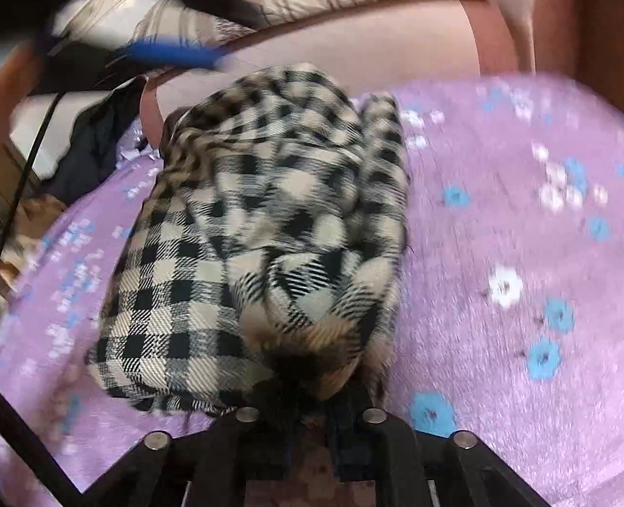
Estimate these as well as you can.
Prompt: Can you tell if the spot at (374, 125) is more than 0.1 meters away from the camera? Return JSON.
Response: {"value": true}

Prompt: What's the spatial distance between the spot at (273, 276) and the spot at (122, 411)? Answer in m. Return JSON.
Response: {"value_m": 0.178}

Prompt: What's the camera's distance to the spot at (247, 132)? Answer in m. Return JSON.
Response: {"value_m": 0.226}

